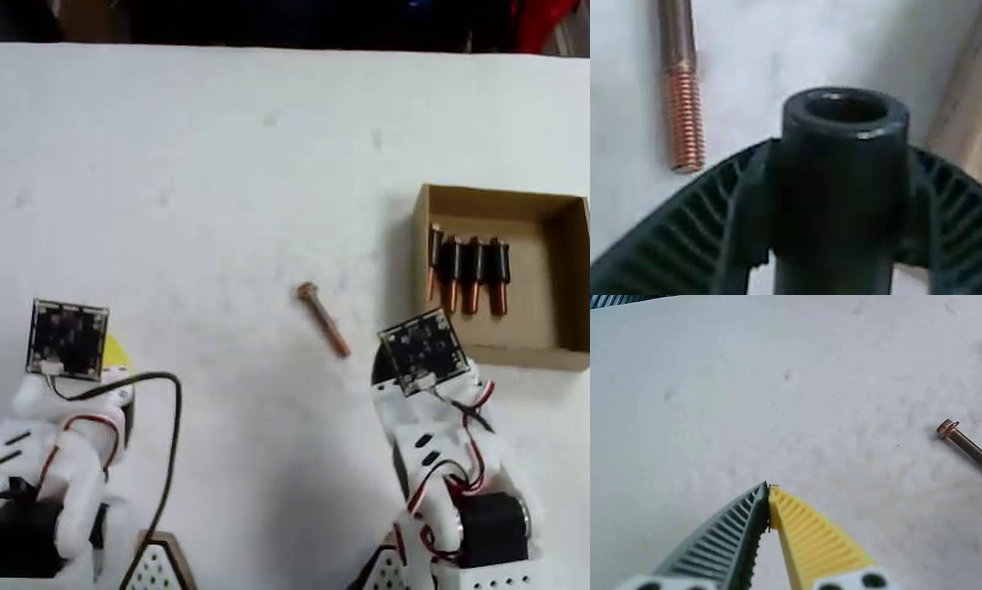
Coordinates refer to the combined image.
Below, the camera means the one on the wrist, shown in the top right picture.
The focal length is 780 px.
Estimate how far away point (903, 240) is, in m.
0.127
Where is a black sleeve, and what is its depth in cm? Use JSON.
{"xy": [844, 238], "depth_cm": 12.1}
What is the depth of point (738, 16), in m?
0.239
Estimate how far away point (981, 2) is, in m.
0.265
